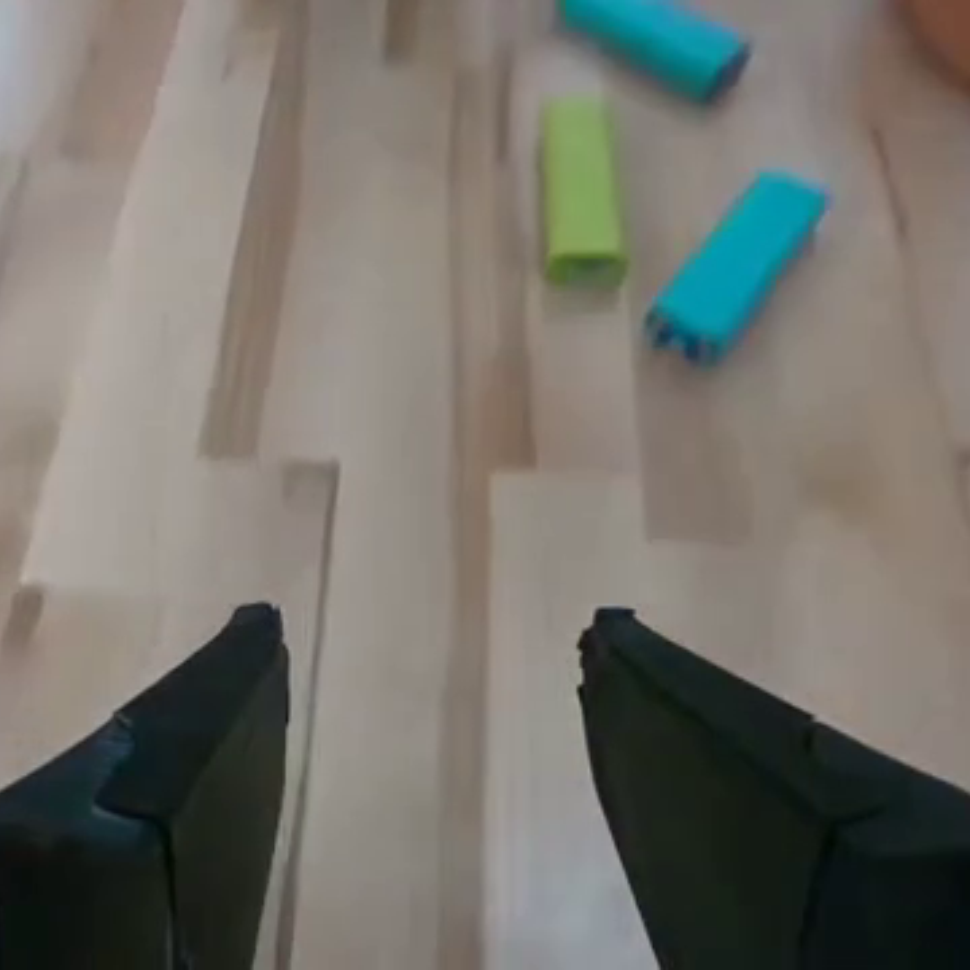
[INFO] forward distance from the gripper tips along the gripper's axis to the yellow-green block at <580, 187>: 21 centimetres
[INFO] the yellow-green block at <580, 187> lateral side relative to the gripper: Right
